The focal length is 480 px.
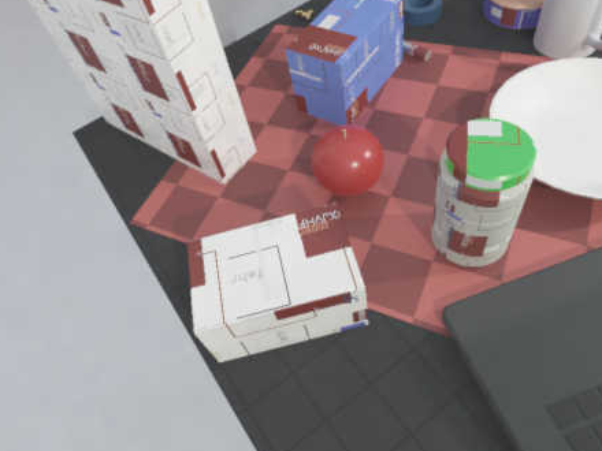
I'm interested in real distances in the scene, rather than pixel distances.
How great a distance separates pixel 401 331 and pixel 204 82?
0.899 ft

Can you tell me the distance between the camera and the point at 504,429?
346 millimetres

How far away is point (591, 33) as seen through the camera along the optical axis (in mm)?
511

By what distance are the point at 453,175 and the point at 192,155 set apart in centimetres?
28.1

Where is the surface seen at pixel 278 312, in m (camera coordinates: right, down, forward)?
(-0.017, 0.063, 0.350)

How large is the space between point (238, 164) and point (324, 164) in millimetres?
120

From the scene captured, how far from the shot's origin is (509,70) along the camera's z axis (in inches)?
21.42

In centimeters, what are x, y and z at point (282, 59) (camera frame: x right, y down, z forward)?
(-2.5, -22.1, 61.9)

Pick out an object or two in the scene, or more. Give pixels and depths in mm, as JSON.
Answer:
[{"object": "box", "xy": [346, 53], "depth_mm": 466}]

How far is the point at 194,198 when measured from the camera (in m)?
0.507

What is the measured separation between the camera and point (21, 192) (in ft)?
5.742

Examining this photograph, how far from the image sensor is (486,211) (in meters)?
0.345

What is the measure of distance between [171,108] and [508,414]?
374mm

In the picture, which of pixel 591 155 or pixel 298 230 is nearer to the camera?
pixel 298 230

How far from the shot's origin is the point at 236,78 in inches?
24.10

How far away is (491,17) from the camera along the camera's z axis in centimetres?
58.5
